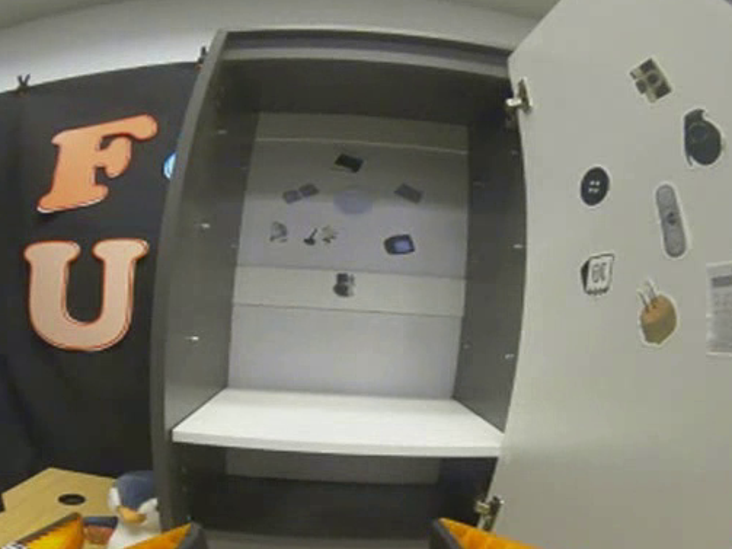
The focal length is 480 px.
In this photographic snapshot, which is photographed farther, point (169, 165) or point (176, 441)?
point (169, 165)

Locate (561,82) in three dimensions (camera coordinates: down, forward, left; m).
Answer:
(-0.222, 0.406, -0.190)

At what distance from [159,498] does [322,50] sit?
66.4 centimetres

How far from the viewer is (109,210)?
96.4 cm

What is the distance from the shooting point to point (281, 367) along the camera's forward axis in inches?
30.62

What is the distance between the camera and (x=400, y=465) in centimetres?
81.3

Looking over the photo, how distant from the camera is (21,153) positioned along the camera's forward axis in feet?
3.05

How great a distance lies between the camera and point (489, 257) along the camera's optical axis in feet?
2.21

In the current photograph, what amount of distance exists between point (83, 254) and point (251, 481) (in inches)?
26.55

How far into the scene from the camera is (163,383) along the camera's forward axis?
0.45m

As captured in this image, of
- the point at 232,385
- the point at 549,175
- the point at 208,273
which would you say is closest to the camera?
the point at 549,175

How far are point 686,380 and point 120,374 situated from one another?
1.02m

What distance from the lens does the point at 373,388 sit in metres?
0.79

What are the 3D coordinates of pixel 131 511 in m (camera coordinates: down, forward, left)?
(0.339, 0.495, 0.305)

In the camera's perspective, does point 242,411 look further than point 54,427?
No

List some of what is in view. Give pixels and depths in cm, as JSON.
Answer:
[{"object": "cabinet door", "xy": [703, 329], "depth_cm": 21.4}]

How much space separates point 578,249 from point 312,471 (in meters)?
0.66

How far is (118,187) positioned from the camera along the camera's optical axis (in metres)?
0.97
